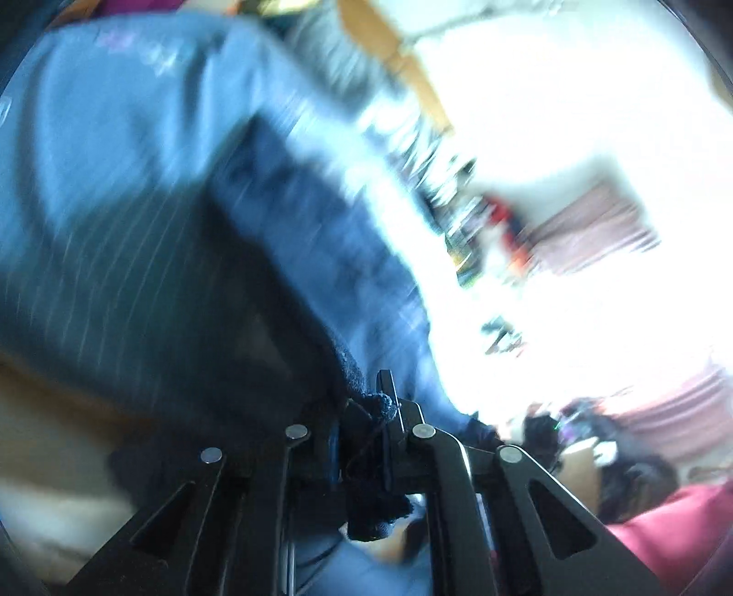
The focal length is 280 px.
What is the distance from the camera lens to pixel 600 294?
170.1 cm

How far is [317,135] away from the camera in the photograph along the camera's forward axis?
586 millimetres

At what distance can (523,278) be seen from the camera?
76.46 inches

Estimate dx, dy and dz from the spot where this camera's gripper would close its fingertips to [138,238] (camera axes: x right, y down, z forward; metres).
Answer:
(-0.179, -0.087, 0.035)

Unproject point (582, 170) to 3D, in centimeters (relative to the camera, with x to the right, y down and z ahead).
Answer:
(225.9, -138.0, 200.6)

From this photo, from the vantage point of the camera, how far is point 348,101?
1089 millimetres

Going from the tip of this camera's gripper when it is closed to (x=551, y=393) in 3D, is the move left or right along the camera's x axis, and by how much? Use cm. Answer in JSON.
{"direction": "right", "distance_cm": 132.4}

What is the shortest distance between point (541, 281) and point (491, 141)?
1.258 m

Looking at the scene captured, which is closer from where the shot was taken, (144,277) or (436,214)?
(144,277)

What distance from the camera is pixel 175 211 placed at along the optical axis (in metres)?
0.205

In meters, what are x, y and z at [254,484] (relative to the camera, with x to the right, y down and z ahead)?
(-0.030, 0.048, 0.060)

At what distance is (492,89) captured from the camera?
1552mm

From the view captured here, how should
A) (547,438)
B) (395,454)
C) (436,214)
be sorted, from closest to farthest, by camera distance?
(395,454), (547,438), (436,214)

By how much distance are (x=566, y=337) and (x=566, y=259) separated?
674mm

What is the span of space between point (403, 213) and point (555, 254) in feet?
5.960

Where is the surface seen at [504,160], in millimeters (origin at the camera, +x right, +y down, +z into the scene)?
(1263, -1297, 2079)

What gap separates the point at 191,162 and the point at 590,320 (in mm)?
2452

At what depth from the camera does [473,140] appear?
1.947 meters

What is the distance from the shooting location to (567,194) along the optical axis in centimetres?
225.5

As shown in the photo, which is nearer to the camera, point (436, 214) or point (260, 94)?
point (260, 94)

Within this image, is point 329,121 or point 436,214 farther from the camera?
point 436,214

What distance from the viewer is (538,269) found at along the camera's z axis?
1992 mm

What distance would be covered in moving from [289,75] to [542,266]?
2227 millimetres

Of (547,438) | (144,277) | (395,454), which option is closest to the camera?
(395,454)

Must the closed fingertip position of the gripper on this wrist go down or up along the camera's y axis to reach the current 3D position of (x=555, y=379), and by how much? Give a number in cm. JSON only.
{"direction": "down", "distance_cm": 51.2}

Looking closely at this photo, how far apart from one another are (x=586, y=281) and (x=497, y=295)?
0.890 meters

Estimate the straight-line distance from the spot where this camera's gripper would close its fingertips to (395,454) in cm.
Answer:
5.2
